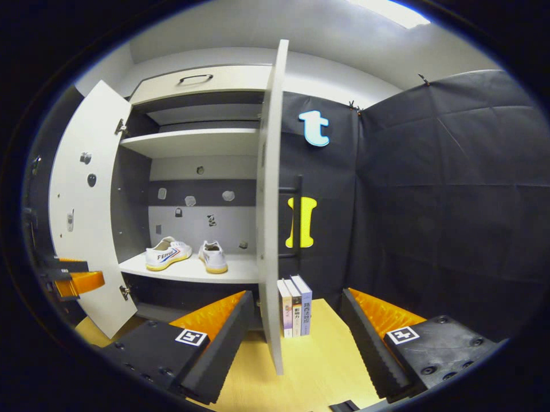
Find the distance between pixel [297, 135] and the camera.
[A] 181.1 centimeters [B] 99.9 centimeters [C] 595.2 centimeters [D] 328.3 centimeters
=> B
What's the 3D distance pixel [409, 320] to pixel [297, 135]?
[A] 108.3 centimeters [B] 156.2 centimeters
=> A
the depth at pixel [235, 233]?
[A] 71.2 centimeters [B] 41.4 centimeters
=> A
Is pixel [289, 260] more remote from the camera than pixel [409, 320]?
[A] Yes [B] No
=> A
